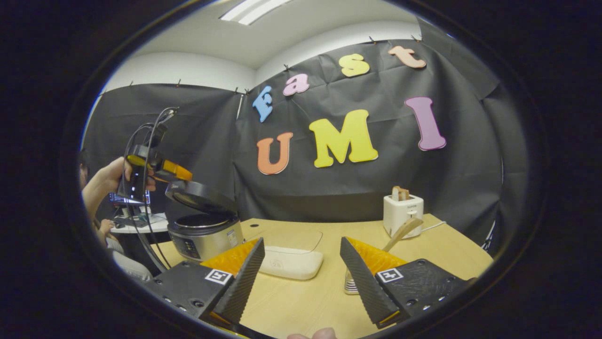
Operator: Estimate depth: pixel [240, 140]. I need it in millimeters.
Robot: about 1287 millimeters
Operator: Say the depth of the rice cooker. I need it in millimeters.
Robot: about 350 millimeters
